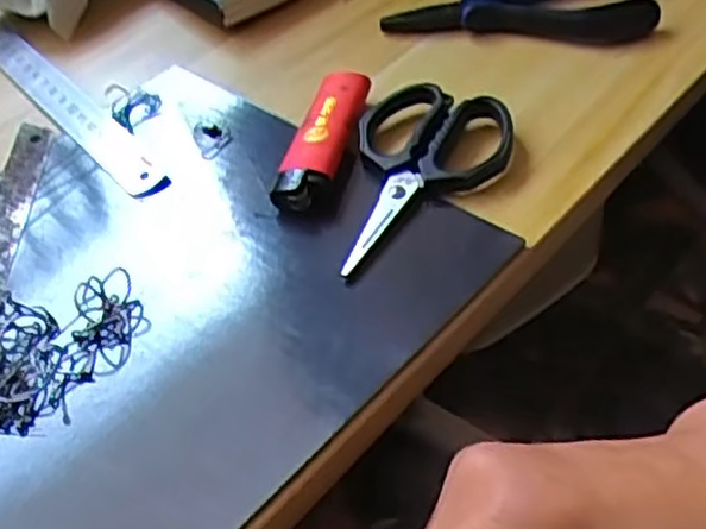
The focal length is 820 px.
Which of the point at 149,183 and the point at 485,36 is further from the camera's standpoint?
the point at 485,36

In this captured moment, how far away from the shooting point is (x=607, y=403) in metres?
1.186

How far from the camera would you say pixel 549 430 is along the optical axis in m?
1.156

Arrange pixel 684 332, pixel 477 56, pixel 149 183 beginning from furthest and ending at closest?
pixel 684 332
pixel 477 56
pixel 149 183

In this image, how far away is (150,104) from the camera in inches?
14.77

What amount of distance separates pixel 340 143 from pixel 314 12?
4.76 inches

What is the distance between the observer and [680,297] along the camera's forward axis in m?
1.334

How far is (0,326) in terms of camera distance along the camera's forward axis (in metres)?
0.287

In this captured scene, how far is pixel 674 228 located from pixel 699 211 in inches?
2.90

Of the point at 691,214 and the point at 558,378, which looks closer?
the point at 558,378

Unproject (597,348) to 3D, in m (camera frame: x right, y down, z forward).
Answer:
(0.370, 0.128, 1.248)

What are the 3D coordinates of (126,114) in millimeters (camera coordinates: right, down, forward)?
(-103, -68, 373)

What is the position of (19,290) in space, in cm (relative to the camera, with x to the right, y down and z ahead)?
(-12.2, 1.0, 30.1)

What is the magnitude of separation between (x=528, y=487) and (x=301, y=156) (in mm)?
164

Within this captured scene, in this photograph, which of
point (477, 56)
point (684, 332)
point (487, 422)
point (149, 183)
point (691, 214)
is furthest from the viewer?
point (691, 214)

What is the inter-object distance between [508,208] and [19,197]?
0.649 ft

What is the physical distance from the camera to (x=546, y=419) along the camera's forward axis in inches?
45.68

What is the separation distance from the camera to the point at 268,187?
31.9cm

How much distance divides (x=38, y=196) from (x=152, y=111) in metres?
0.067

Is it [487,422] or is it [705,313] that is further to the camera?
[705,313]

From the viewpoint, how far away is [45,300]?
29.9 centimetres

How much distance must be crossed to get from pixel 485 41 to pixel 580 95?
5.6 cm

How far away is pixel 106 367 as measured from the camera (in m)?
0.284
